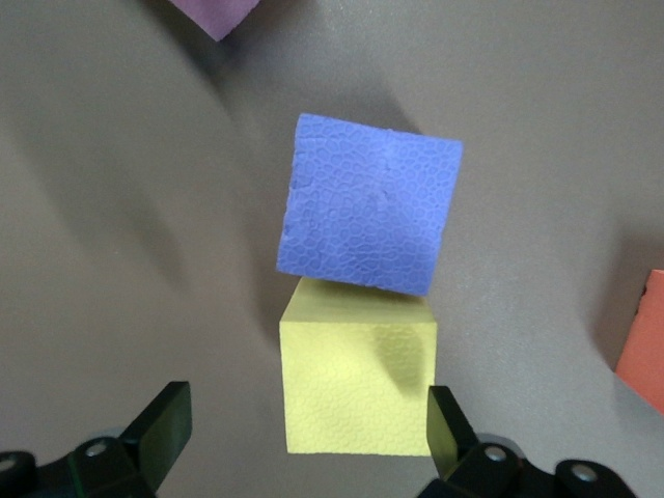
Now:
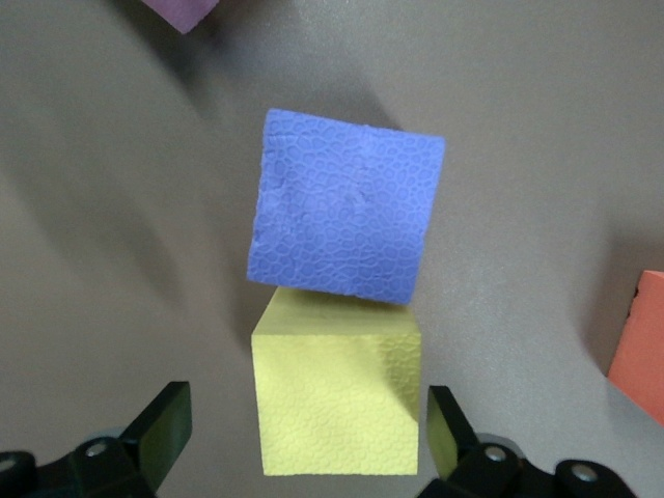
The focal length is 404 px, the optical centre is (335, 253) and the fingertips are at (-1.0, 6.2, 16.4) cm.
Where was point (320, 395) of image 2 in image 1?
[341, 379]
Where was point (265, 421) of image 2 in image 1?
[290, 402]
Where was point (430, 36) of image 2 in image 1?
[448, 44]
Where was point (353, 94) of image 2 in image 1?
[375, 99]
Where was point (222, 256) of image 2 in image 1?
[247, 249]
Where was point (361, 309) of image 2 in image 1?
[380, 300]
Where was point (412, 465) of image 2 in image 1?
[426, 445]
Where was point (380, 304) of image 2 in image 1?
[398, 296]
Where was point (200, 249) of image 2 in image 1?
[228, 242]
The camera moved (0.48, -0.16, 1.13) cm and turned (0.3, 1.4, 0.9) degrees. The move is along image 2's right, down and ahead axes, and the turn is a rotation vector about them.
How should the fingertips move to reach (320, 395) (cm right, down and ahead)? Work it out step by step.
Same point in image 1: (341, 379)
Lens distortion: small
Without the rotation = (341, 379) rotated by (-0.3, -1.4, -0.9) degrees = (333, 381)
Parallax in y = 381 - 395 = -14 px
Pixels from centre = 381 - 253 = 128 px
Depth = (focal length * move down - pixels from centre * move ahead) / parallax = (404 * (-0.16) - 128 * 1.13) / (-14) = (-64.64 - 144.64) / (-14) = -209.28 / (-14) = 14.9 cm
Right of the camera = (x - centre x) * depth / focal length = (320 - 335) * 14.9 / 404 = -0.6 cm
Down from the camera = (y - centre y) * depth / focal length = (395 - 253) * 14.9 / 404 = 5.2 cm
From the fingertips = (right, down, depth) - fingertips = (-0.6, 5.2, 14.9) - (-1.0, 6.2, 16.4) = (0.4, -1.0, -1.5) cm
Between the fingers? maybe
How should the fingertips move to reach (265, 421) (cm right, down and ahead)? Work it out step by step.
Same point in image 1: (290, 402)
Lens distortion: small
Without the rotation = (290, 402) rotated by (-0.3, -1.4, -0.9) degrees = (282, 406)
Parallax in x = 282 - 265 = 17 px
Pixels from centre = 282 - 335 = -53 px
Depth = (focal length * move right - pixels from centre * move ahead) / parallax = (404 * 0.48 - (-53) * 1.13) / 17 = (193.92 - (-59.89)) / 17 = 253.81 / 17 = 14.9 cm
Right of the camera = (x - centre x) * depth / focal length = (265 - 335) * 14.9 / 404 = -2.6 cm
Down from the camera = (y - centre y) * depth / focal length = (421 - 253) * 14.9 / 404 = 6.2 cm
From the fingertips = (right, down, depth) - fingertips = (-2.6, 6.2, 14.9) - (-1.0, 6.2, 16.4) = (-1.6, 0.0, -1.5) cm
Between the fingers? yes
